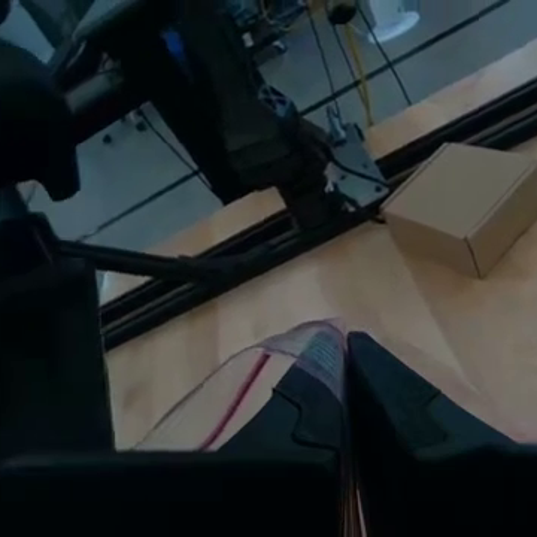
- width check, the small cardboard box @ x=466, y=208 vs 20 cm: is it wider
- No
